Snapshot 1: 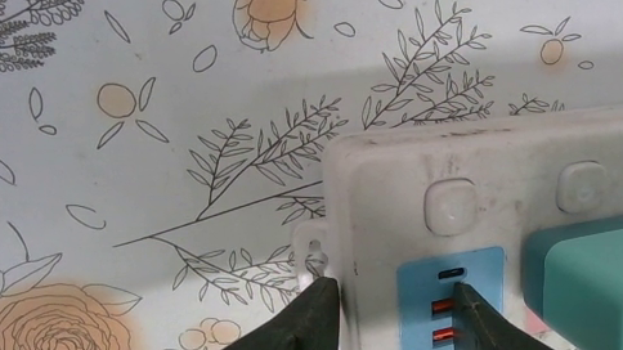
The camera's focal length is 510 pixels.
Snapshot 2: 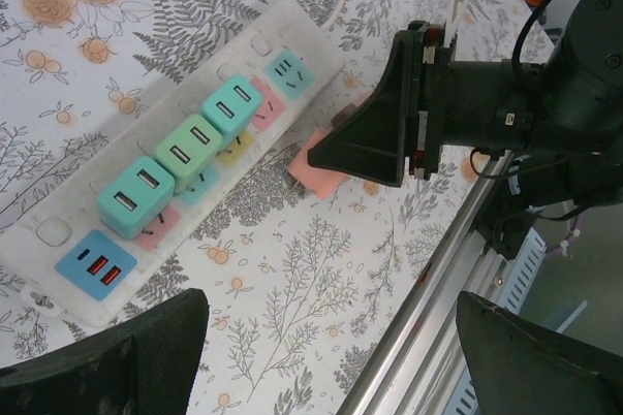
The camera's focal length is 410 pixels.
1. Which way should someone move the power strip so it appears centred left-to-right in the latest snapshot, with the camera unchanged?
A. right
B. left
A.
